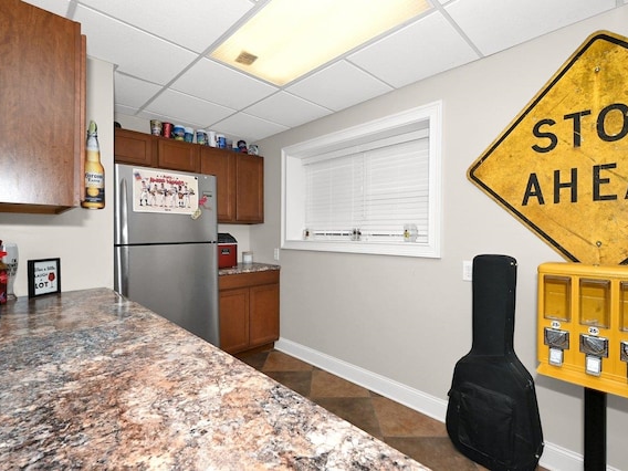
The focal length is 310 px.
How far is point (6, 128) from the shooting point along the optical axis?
1.23 meters

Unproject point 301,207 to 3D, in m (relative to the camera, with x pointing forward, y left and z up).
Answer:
(3.59, 0.14, 0.33)

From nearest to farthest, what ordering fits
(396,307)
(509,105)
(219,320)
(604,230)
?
(604,230) < (509,105) < (396,307) < (219,320)

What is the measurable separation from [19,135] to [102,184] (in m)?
0.44

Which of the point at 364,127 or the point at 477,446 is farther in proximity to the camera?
the point at 364,127

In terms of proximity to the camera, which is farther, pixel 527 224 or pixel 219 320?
pixel 219 320

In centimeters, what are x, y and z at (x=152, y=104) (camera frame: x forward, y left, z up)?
(276, 140, 114)

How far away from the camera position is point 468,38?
5.75 ft

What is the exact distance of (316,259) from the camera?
3.11 m

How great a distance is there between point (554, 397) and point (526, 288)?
621mm

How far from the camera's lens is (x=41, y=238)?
1.90 meters

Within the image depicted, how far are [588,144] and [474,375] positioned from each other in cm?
138

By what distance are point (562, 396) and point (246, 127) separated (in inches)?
132

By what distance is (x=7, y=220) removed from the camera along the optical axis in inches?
71.0

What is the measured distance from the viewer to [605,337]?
132 cm

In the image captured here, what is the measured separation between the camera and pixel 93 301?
64.1 inches

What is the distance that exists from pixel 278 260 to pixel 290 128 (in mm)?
1457

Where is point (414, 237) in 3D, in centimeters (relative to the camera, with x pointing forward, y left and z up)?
(255, -84, -1)

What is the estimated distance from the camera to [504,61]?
6.11 feet

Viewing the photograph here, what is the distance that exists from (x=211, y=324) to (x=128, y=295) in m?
0.73

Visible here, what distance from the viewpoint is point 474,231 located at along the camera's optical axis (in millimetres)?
2009

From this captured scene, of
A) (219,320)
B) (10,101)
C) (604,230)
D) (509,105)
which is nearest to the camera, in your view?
(10,101)
